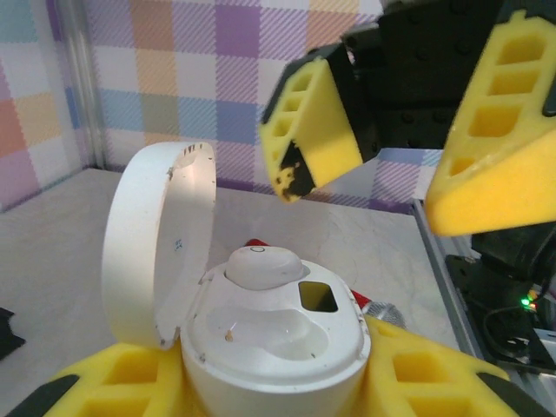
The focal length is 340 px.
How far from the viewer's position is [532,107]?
8.2cm

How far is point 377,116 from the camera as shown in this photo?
6.97 inches

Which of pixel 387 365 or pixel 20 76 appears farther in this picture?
pixel 20 76

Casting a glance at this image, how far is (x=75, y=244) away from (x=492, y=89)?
0.556 metres

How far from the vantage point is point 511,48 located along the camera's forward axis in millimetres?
95

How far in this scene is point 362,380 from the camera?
0.209 feet

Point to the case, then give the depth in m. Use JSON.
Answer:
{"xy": [278, 339], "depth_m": 0.064}

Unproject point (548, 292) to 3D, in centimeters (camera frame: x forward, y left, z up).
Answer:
(46.6, -38.0, -11.4)

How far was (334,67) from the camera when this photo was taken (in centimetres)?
15.2

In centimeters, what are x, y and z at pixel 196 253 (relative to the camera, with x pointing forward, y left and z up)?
(9.4, 2.1, -1.2)

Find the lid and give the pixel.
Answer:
[161,243]

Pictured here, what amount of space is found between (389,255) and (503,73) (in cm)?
47.5

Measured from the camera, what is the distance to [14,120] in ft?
1.982

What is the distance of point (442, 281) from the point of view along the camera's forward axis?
0.482m

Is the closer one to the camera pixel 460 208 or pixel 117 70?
pixel 460 208

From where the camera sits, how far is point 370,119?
17.7cm

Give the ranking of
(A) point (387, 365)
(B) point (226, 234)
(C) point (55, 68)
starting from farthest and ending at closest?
1. (C) point (55, 68)
2. (B) point (226, 234)
3. (A) point (387, 365)

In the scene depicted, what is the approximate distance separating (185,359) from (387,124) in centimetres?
15.5

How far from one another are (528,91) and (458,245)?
21.73 inches
